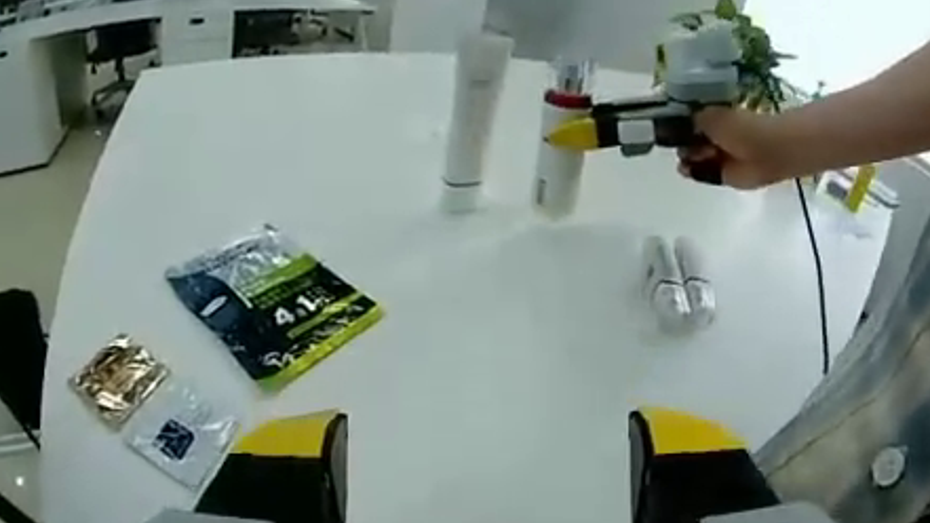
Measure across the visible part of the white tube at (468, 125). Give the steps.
Actual span ≈ 18.4 cm
Endpoints: (450, 211), (488, 34)
Span in pixels = √((488 - 450)² + (211 - 34)²) = 181 px
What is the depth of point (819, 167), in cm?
31.1
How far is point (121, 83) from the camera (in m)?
2.29
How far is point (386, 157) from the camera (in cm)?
55.9
